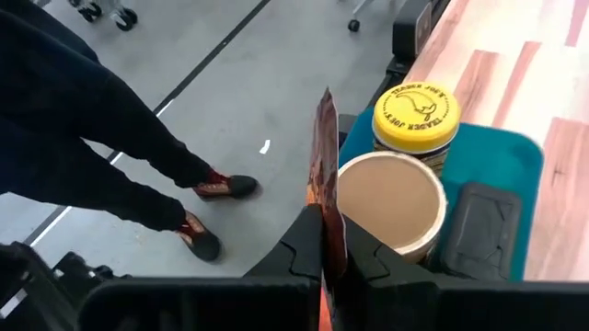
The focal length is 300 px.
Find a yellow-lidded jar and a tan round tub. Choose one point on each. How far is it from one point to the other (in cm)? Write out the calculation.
Yellow-lidded jar: pixel (416, 110), depth ≈ 17.8 cm
Tan round tub: pixel (391, 202), depth ≈ 15.0 cm
Offset across the image ≈ 5.7 cm
Depth offset = 17.8 − 15.0 = 2.8 cm
Distance = √(offset across the image² + depth offset²) = √(5.7² + 2.8²) = 6.4 cm
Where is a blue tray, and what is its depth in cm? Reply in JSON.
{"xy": [515, 161], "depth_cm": 20.6}
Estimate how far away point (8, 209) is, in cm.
155.2
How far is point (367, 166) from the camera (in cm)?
16.4
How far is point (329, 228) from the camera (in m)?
0.085
